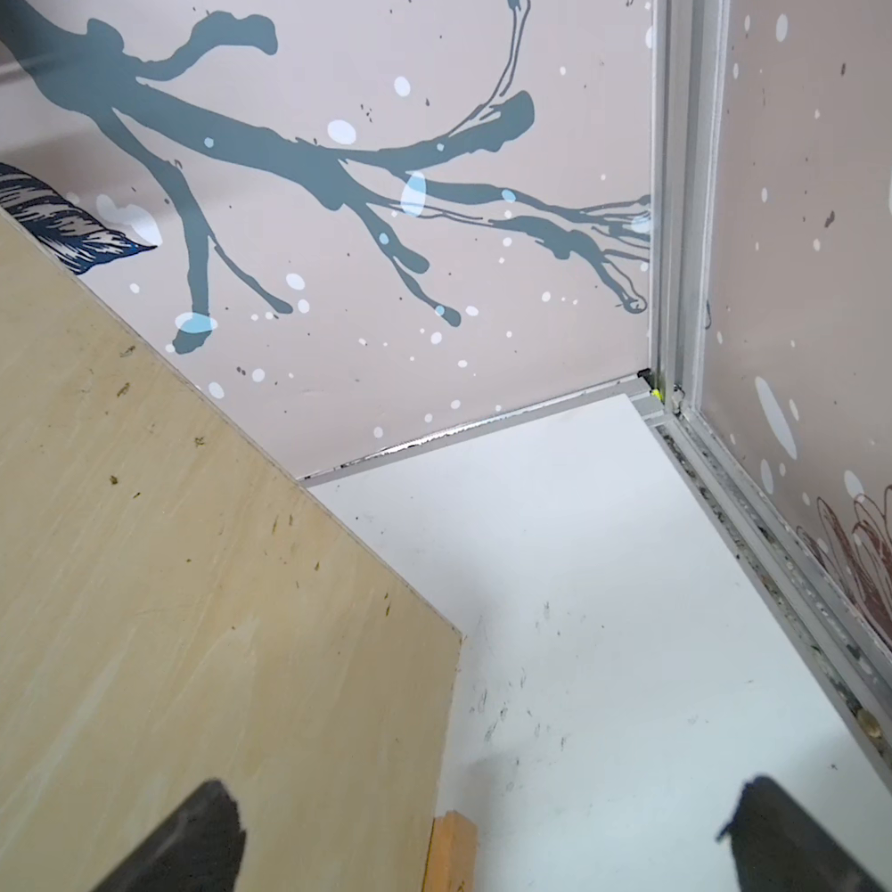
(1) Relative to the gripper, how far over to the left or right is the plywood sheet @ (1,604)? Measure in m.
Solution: 0.139 m to the left, more or less.
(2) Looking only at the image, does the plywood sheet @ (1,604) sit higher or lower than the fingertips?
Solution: The plywood sheet @ (1,604) is higher in the image.
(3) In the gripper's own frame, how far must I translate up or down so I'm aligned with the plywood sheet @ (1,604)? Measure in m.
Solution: Shift 0.021 m down.
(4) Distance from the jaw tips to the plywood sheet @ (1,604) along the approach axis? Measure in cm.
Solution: 7.3 cm forward.
